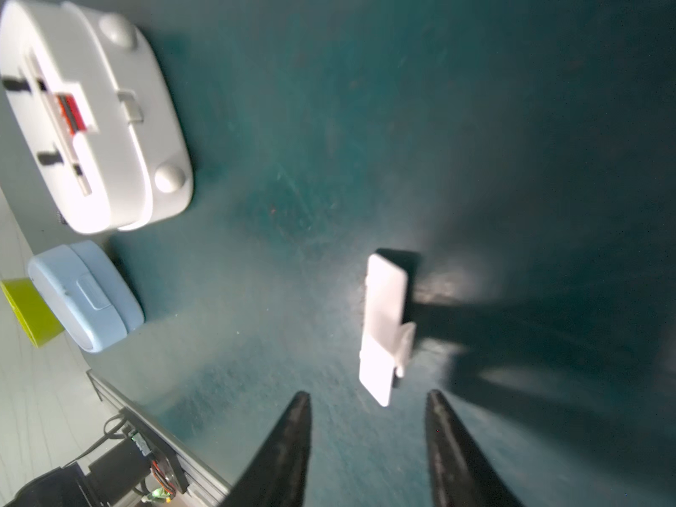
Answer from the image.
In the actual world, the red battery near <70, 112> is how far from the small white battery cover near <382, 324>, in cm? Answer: about 15.4 cm
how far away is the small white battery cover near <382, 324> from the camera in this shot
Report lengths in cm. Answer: about 10.6 cm
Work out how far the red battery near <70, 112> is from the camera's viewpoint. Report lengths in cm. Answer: about 11.9 cm
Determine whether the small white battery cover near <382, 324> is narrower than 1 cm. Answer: nope
